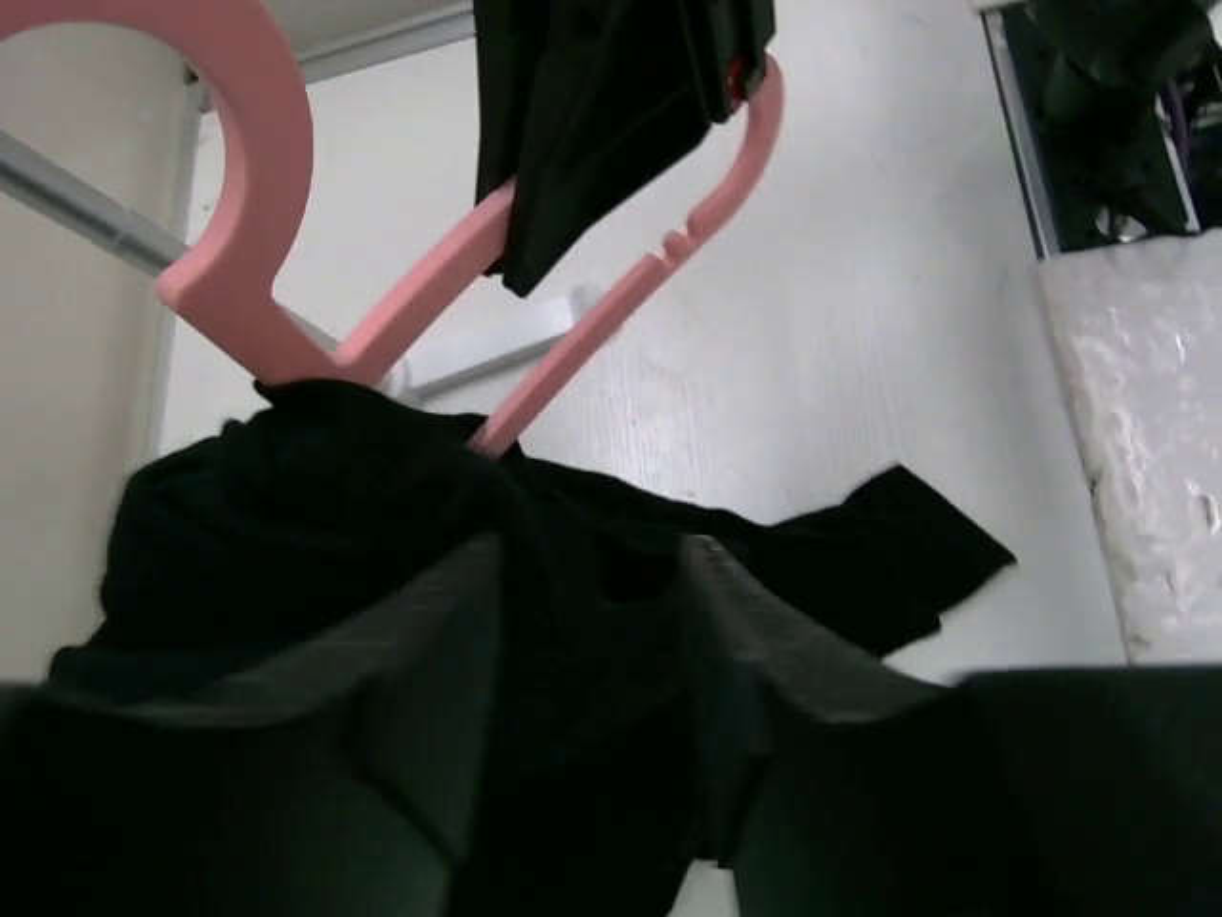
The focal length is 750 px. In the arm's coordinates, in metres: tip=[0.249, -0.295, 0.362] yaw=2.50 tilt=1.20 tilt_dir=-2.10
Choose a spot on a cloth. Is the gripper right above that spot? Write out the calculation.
Cloth: pixel (270, 530)
Spot straight below the gripper: (767, 649)
Gap right in the picture ~ -0.068 m
Gap up in the picture ~ 0.006 m
Picture right, in the arm's axes = (cos(yaw), sin(yaw)) = (cos(2.50), sin(2.50)) = (-0.801, 0.598)
Picture up, in the arm's axes = (-sin(yaw), cos(yaw)) = (-0.598, -0.801)
Move = gap right * picture right + gap up * picture up = -0.068 * (-0.801, 0.598) + 0.006 * (-0.598, -0.801) = (0.051, -0.045) m
Target = tip + move = (0.249, -0.295) + (0.051, -0.045) = (0.300, -0.340) m
Length of the move = sqrt(0.051**2 + (-0.045)**2) = 0.068 m
Lined up (within 0.02 m)? 0.068 >= 0.02, so no
